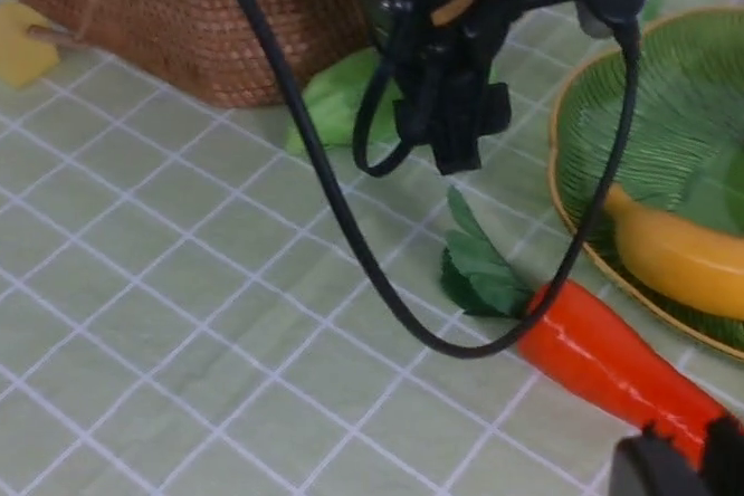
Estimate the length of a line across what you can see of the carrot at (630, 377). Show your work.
Actual size: about 3.4 cm
Edge pixels: (604, 410), (652, 350)
Apparent size = sqrt((652 - 604)^2 + (410 - 350)^2) = 77 px
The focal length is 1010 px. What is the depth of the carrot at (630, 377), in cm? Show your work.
Depth = focal length * actual size / apparent size = 1010 * 3.4 / 77 = 44.6 cm
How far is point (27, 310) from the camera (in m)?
0.52
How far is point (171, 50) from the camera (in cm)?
59.2
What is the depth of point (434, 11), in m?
0.41
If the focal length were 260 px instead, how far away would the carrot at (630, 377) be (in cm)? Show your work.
Depth = focal length * actual size / apparent size = 260 * 3.4 / 77 = 11.5 cm
